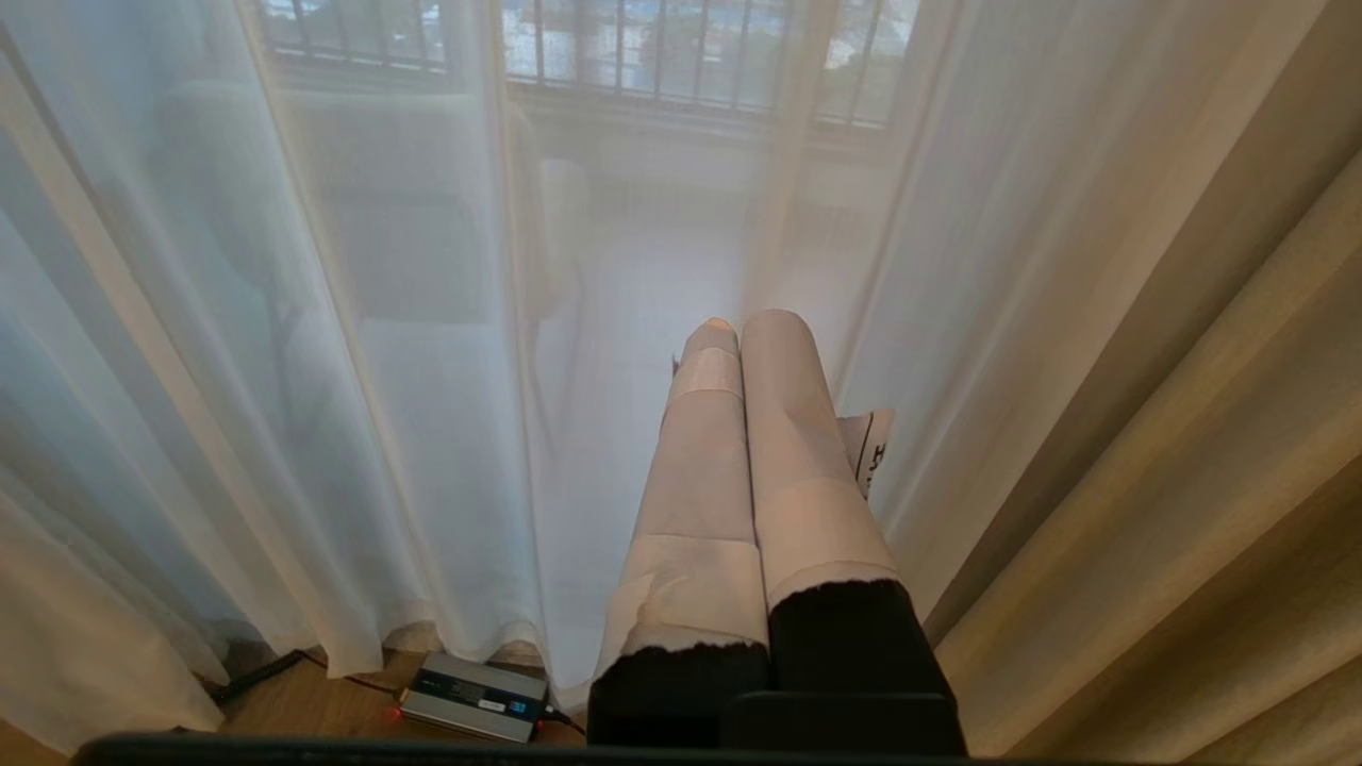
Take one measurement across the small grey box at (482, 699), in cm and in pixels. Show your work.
Physical span ~ 22.3 cm
Endpoints: (412, 680), (542, 716)
Span in pixels = sqrt((542 - 412)**2 + (716 - 680)**2) = 135 px
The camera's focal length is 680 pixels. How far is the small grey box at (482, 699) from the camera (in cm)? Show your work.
Depth = focal length * physical span / span in pixels = 680 * 22.3 / 135 = 112.3 cm
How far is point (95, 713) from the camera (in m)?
0.974
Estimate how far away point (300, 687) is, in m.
1.104
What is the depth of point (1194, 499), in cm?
49.4
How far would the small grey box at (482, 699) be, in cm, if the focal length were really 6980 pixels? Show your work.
Depth = focal length * physical span / span in pixels = 6980 * 22.3 / 135 = 1153.0 cm
